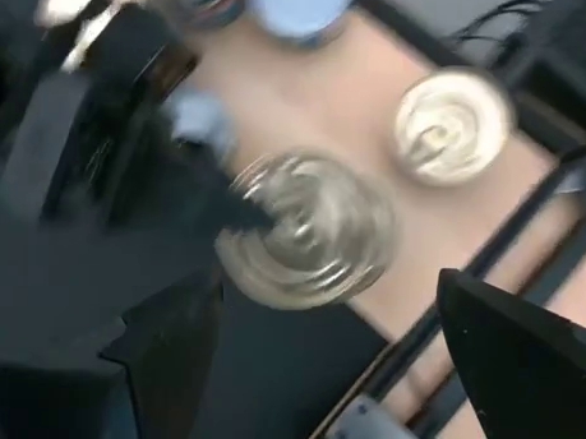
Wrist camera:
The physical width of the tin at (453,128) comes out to 7.9 cm.
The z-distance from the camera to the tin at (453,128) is 30.6 cm.
